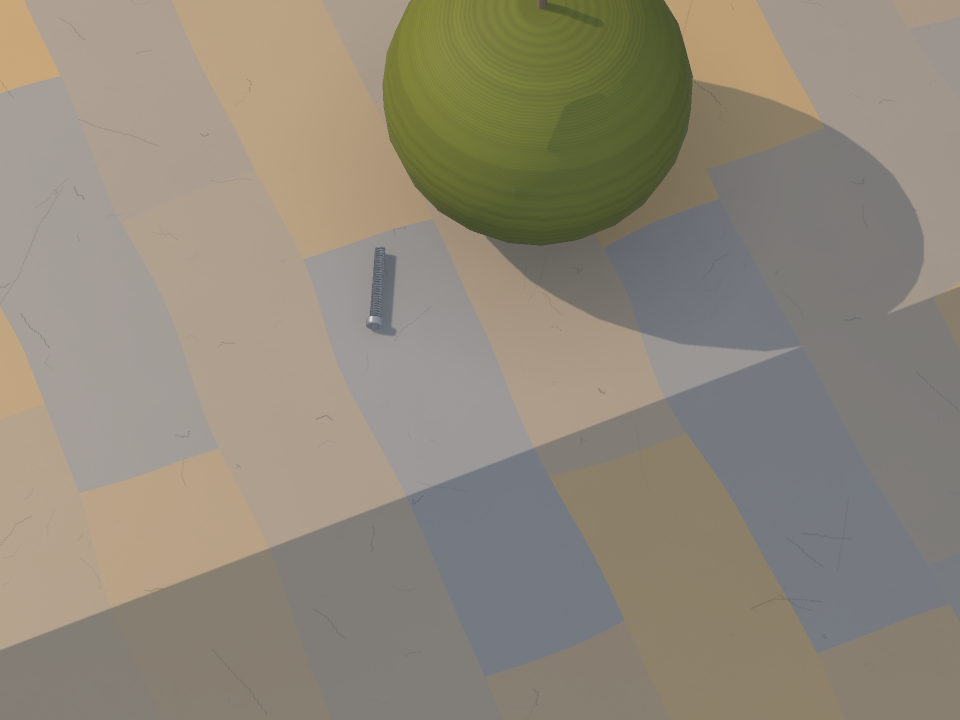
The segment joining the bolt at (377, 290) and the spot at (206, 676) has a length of 118 millimetres.
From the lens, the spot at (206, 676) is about 601 millimetres away.
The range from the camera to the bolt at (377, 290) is 650 millimetres.
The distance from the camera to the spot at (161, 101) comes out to 683 millimetres.
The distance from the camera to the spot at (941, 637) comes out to 607 millimetres.
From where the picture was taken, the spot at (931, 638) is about 607 millimetres away.
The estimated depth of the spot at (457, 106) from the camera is 605 millimetres.
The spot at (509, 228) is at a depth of 624 millimetres.
